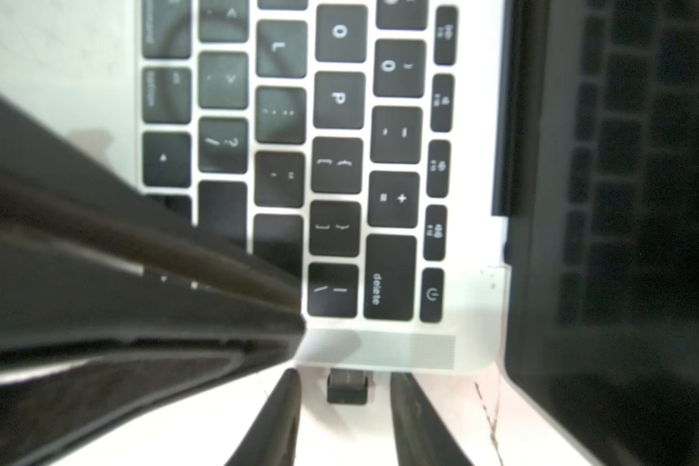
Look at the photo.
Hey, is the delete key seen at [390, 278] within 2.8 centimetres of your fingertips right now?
No.

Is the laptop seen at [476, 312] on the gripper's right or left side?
Right.

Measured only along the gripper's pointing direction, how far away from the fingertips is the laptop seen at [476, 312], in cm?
0.6 centimetres.

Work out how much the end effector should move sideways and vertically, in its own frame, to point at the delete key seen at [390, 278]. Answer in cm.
Right by 1.5 centimetres, then up by 3.6 centimetres.

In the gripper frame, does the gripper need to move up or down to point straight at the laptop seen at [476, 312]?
Up.

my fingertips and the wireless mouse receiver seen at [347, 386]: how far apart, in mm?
3 millimetres.

